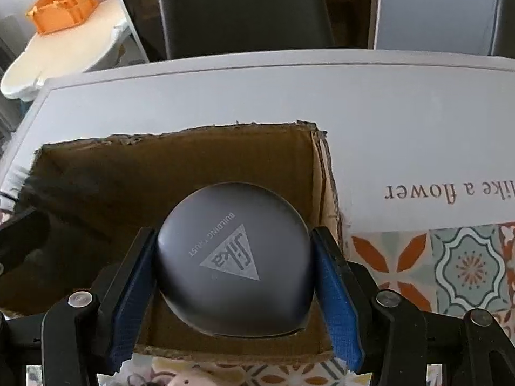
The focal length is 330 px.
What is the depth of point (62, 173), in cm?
27.3
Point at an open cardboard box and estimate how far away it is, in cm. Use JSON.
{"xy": [314, 157], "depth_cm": 22.1}
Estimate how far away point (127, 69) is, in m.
0.564
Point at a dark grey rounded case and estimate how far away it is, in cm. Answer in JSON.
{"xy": [233, 265], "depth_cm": 9.7}
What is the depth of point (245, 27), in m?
0.768
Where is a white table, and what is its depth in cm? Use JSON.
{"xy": [390, 114], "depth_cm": 40.0}
